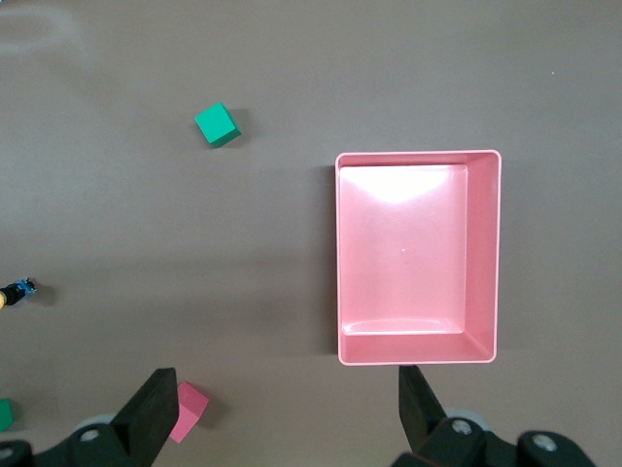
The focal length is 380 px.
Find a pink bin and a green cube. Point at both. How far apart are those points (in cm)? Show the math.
Pink bin: pixel (418, 213), depth ≈ 64.9 cm
Green cube: pixel (215, 122), depth ≈ 59.0 cm
Gap in the image plane ≈ 36.4 cm
Depth gap = 64.9 − 59.0 = 5.9 cm
Total distance = √(gap in the image plane² + depth gap²) = √(36.4² + 5.9²) = 36.9 cm
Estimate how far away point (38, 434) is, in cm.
70.9
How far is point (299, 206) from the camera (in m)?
0.655
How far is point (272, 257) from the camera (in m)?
0.664
